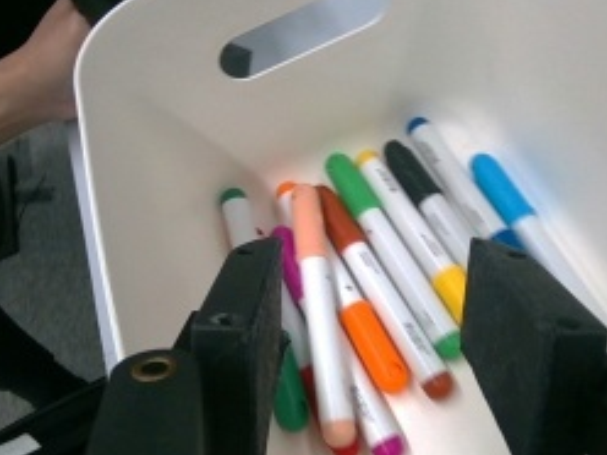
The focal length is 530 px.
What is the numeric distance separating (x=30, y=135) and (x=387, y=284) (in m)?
1.436

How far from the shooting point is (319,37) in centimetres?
38.9

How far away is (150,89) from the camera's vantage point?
0.236m

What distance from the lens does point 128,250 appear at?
17.1 cm

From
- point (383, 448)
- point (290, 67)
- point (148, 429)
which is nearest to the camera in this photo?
point (148, 429)

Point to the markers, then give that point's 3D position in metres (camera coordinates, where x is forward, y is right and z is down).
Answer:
[380, 302], at (0.263, 0.039, 0.037)

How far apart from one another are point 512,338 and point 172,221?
16.7 centimetres

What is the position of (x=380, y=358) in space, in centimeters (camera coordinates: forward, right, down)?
(25.0, 3.7, 6.2)

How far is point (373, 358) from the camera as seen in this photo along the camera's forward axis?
0.251m

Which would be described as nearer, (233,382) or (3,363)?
(233,382)

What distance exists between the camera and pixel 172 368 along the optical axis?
0.067 meters

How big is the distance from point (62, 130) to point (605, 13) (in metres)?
1.457

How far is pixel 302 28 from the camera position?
39.8 centimetres

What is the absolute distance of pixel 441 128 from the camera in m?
0.311

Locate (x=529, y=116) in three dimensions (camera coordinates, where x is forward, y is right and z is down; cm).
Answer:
(26.0, 11.2, -5.5)

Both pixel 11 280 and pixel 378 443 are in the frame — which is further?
pixel 11 280

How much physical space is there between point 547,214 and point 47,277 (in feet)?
3.850

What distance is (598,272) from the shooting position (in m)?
0.250
